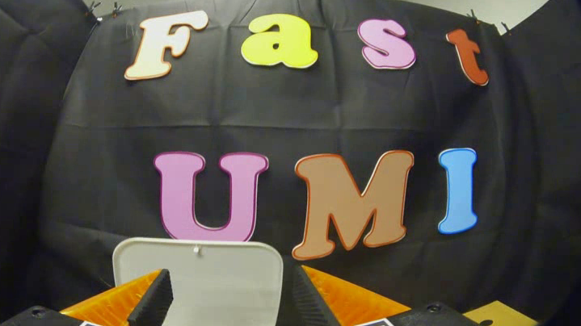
1. How far into the scene is point 207,169, counting from the camera? Report lengths in inches.
24.3 inches
2. Work out how far point 153,156 is from the camera's viewpoint. Report lengths in inches.
24.1 inches
3. please estimate depth for point 92,131
Report lengths in inches.
23.8 inches
